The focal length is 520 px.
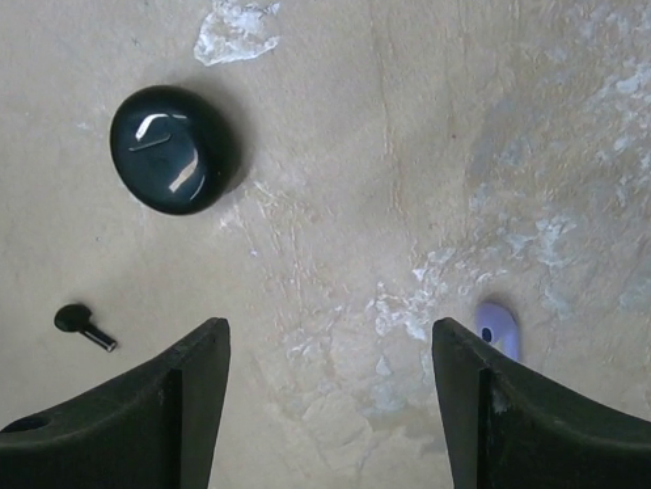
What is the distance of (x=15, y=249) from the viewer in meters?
0.264

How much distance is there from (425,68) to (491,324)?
3.67 inches

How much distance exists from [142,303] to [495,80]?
0.615 ft

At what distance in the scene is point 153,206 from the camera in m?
0.205

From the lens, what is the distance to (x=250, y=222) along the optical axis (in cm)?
21.7

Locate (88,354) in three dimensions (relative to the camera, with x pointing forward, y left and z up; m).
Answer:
(0.280, 0.130, -0.061)

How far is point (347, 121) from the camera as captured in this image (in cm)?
18.9

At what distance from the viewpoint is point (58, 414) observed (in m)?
0.080

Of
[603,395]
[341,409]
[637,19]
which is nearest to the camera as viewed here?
[637,19]

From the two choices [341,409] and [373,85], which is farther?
[341,409]

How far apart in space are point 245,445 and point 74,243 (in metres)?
0.136

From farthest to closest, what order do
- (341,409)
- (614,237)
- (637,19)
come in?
(341,409) → (614,237) → (637,19)

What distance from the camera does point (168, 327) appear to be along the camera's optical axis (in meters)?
0.255

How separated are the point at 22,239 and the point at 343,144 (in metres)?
0.176

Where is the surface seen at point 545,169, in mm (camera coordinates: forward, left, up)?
(175, -75, 25)

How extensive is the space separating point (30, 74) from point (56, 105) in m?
0.016

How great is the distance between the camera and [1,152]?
241 millimetres

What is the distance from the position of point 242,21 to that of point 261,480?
23.1 centimetres

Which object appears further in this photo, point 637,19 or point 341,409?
point 341,409

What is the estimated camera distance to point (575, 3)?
155 millimetres

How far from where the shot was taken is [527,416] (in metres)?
0.077

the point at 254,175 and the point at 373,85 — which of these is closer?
the point at 373,85

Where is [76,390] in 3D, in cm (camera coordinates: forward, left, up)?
(29.6, 14.5, -8.5)
